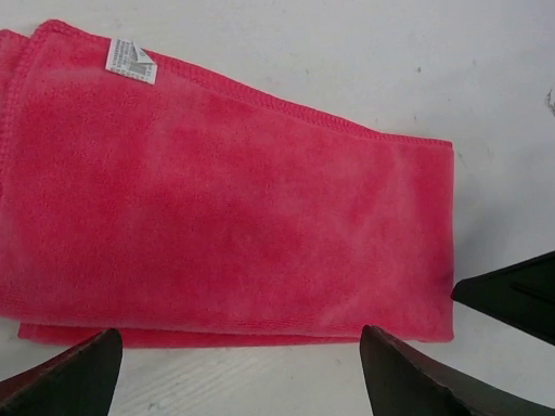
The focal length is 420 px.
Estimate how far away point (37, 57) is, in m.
0.20
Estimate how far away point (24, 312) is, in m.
0.18
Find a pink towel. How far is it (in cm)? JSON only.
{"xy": [186, 210], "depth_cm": 24.0}
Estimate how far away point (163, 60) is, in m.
0.24
